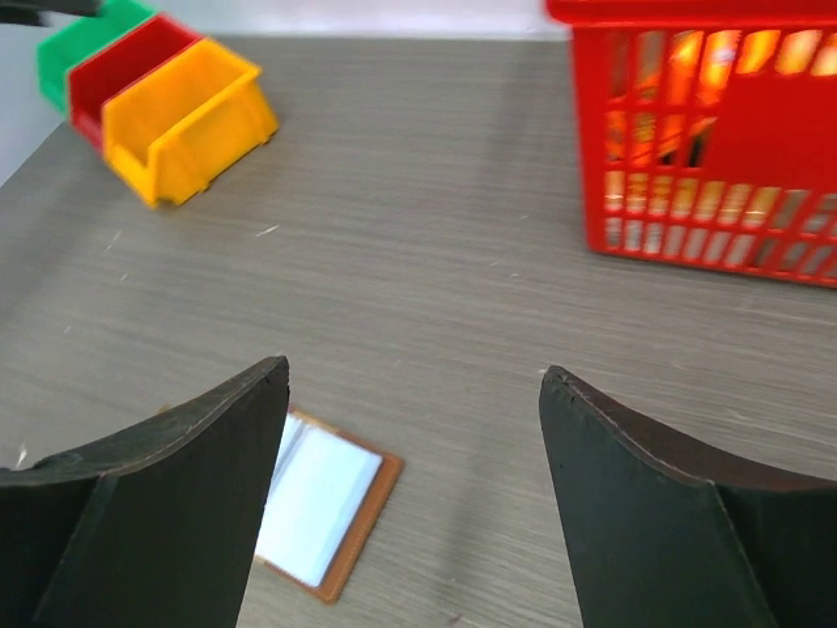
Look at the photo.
How far should the hand move laterally to line up with the red bin seen at (708, 97)? I need it in centimetres. Digits only. Positive means right.
Answer: +15.0
Forward distance along the gripper's pointing direction, fingertips to the red bin seen at (708, 97)? I need it in centimetres. Digits only.
Answer: 17.2
